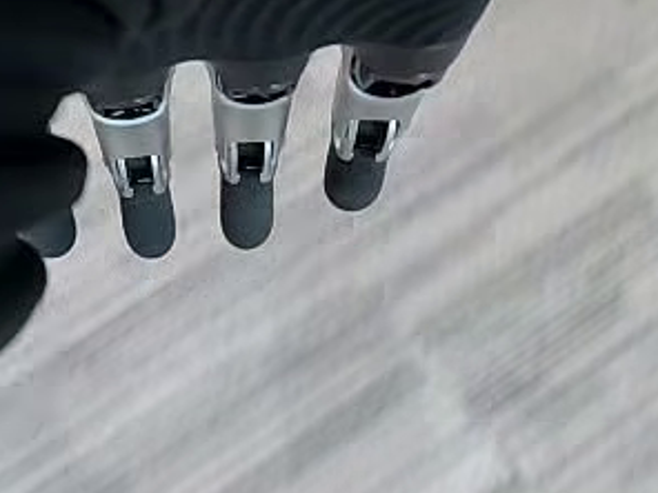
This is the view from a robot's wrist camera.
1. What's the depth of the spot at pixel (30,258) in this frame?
0.063 meters.
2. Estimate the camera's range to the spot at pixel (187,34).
0.084 meters.
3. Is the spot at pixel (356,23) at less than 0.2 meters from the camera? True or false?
True.
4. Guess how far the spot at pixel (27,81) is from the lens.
0.056 meters.
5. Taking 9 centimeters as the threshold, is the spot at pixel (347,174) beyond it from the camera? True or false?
True.
